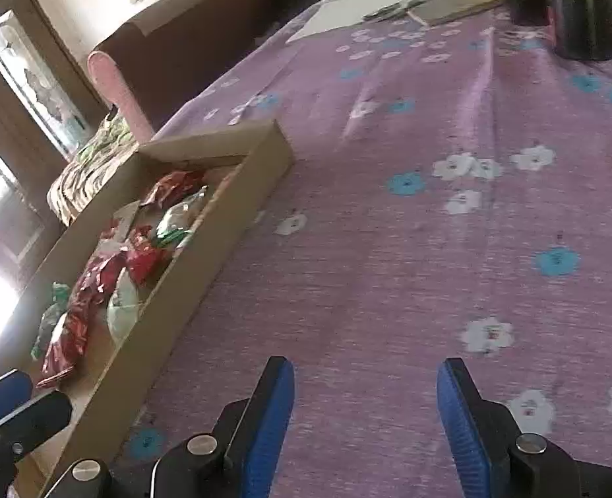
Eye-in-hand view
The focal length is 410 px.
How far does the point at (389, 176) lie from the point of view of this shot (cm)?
24.4
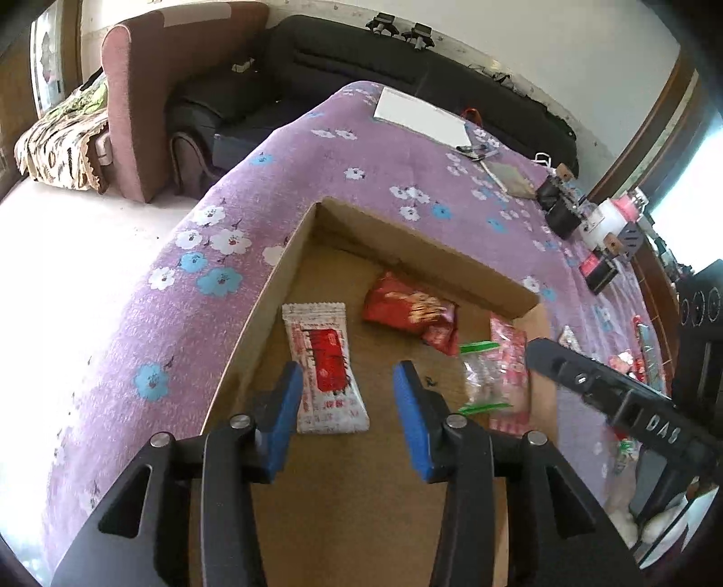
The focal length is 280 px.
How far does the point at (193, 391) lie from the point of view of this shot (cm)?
12.5
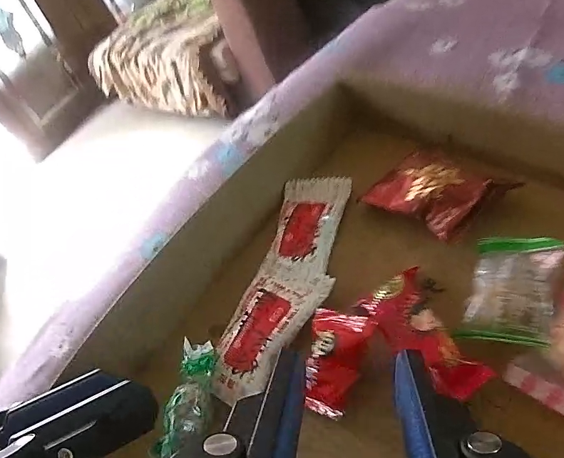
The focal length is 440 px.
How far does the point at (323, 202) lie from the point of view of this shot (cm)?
23.0
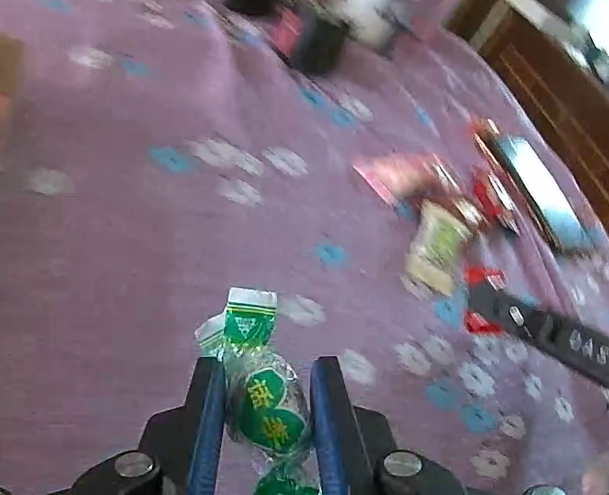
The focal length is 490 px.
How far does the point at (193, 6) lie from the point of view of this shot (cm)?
41.5
